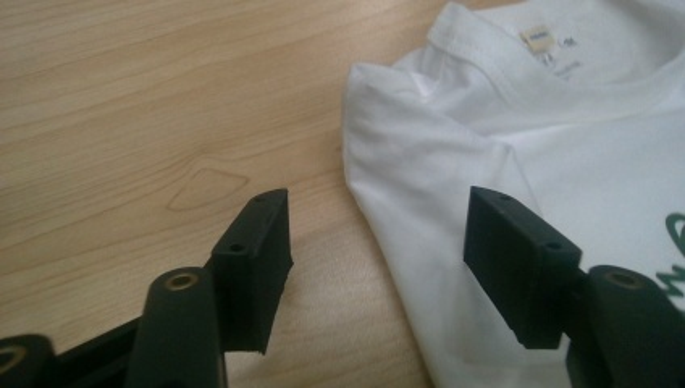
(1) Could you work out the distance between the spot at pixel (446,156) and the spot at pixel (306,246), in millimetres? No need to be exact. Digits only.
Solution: 57
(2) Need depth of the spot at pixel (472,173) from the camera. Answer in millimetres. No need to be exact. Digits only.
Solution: 115
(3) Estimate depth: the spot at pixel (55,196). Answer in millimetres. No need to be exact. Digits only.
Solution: 128
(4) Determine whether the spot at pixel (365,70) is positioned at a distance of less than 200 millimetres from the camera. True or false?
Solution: true
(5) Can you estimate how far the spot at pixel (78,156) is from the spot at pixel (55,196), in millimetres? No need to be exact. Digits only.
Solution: 18
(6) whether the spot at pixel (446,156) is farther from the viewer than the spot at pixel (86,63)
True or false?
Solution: false
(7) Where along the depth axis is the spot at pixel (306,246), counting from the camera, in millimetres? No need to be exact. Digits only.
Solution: 125
